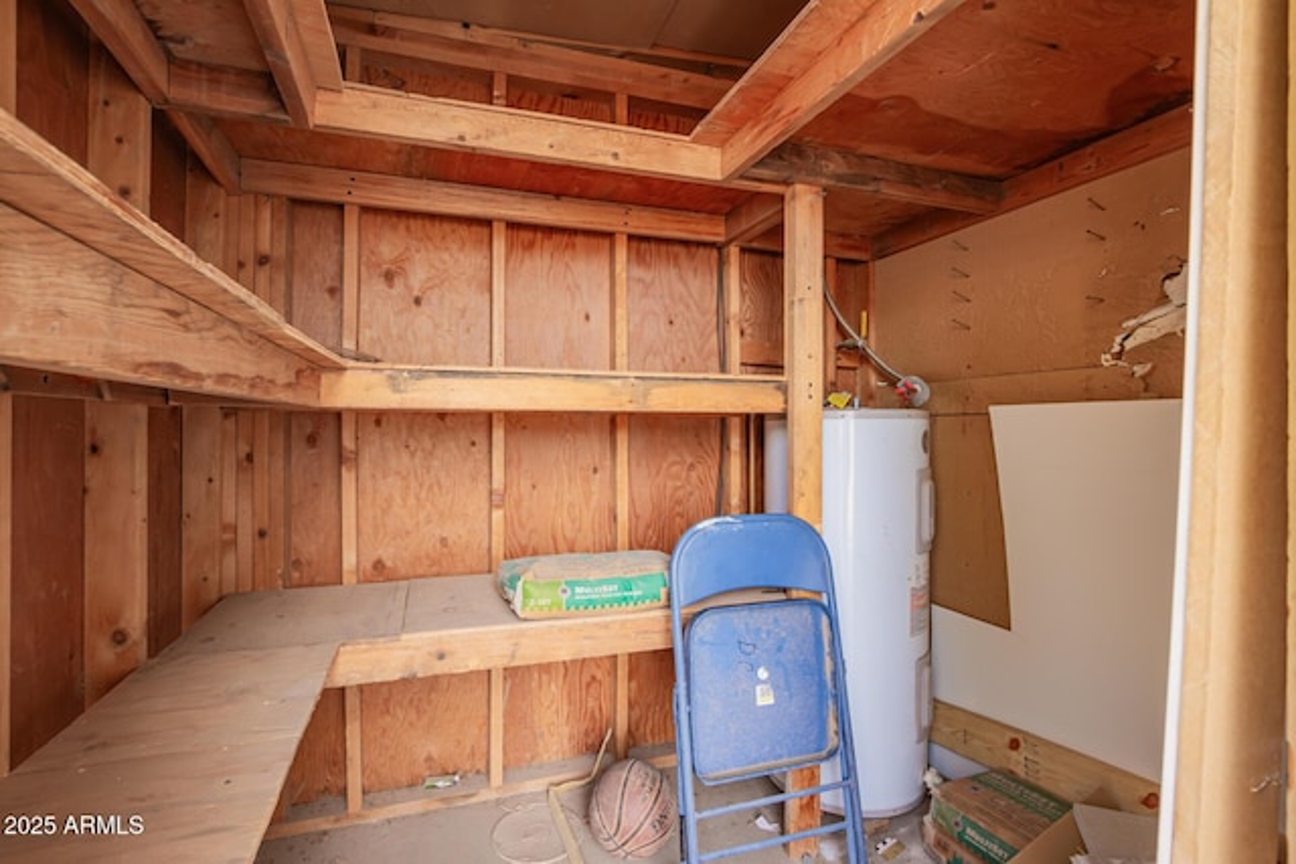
### what length is the water heater
(in m) Round it. Digits only.
1.2

